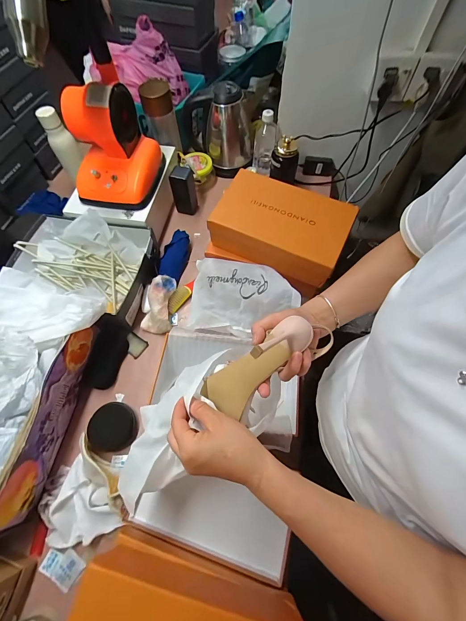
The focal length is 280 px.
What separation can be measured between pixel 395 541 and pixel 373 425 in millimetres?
103

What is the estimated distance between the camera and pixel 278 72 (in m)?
0.88

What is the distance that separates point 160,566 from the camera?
0.40 m

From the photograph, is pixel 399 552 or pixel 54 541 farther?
pixel 54 541

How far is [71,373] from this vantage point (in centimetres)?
56.7

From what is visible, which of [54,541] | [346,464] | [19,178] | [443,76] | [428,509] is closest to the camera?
[428,509]

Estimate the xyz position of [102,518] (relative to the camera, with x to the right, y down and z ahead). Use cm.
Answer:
(-24.0, 38.4, 51.0)

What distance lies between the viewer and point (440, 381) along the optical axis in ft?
0.77

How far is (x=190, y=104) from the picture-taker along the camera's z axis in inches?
30.00

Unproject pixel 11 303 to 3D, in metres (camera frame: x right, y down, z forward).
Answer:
(-0.416, -0.013, 0.518)

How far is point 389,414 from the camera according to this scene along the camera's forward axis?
283mm

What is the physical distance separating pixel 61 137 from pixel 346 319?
836 millimetres

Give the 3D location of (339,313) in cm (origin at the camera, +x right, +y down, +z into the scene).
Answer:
(16.3, 0.4, 42.1)

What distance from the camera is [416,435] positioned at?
24.4cm

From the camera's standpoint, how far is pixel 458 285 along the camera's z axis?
225 mm

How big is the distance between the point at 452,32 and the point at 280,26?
1.284 ft

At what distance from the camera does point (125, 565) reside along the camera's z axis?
37.9cm

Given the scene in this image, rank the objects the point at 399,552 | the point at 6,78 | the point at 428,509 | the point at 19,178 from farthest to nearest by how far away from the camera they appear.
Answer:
the point at 19,178, the point at 6,78, the point at 399,552, the point at 428,509

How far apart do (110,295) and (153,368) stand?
0.23m

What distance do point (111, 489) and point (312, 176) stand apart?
38.12 inches

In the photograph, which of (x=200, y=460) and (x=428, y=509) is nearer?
(x=428, y=509)

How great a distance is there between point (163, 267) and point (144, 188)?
201 millimetres
